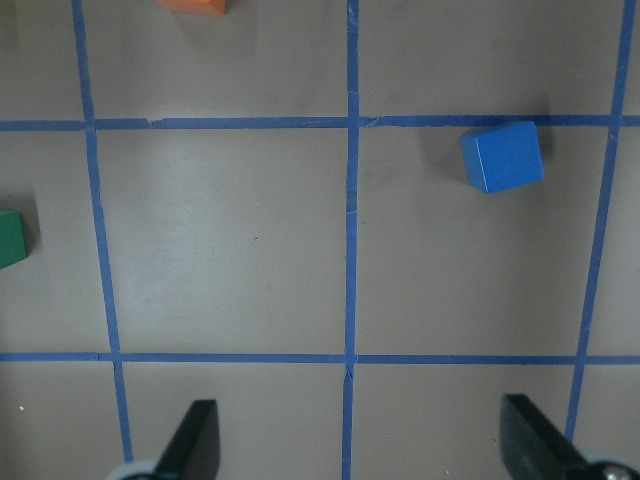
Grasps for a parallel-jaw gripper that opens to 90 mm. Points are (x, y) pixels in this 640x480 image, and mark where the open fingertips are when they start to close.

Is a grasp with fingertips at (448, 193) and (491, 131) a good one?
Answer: No

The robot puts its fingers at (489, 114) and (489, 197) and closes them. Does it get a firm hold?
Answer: Yes

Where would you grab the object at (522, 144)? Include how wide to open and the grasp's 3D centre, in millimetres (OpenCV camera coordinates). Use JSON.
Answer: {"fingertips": [[485, 200], [507, 108]], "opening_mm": 81, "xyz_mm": [154, -76, 409]}

